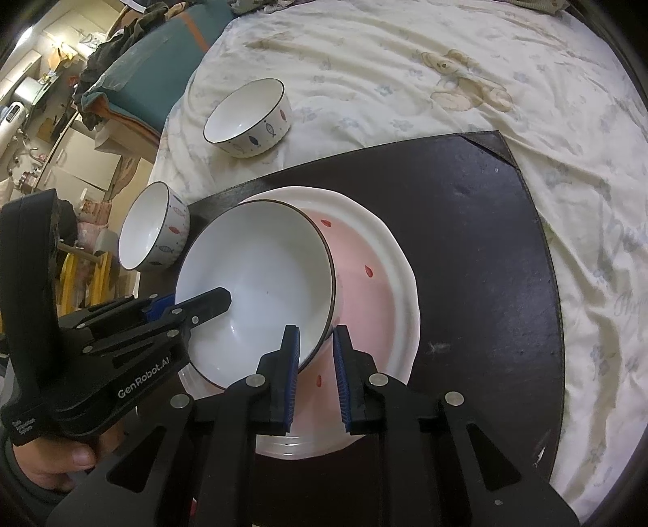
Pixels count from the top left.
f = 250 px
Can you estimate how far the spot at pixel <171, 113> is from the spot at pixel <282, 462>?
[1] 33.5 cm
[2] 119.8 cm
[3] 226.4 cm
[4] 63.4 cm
[4] 63.4 cm
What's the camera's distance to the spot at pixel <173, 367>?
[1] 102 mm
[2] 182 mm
[1] 102 mm
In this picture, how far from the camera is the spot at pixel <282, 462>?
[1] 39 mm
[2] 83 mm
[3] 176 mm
[3] 176 mm
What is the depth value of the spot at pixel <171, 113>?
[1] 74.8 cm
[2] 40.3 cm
[2] 40.3 cm
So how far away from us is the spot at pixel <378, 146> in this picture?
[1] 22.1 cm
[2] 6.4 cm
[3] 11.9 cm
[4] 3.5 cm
[1] 22.1 cm
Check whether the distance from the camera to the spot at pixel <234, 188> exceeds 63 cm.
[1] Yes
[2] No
[2] No
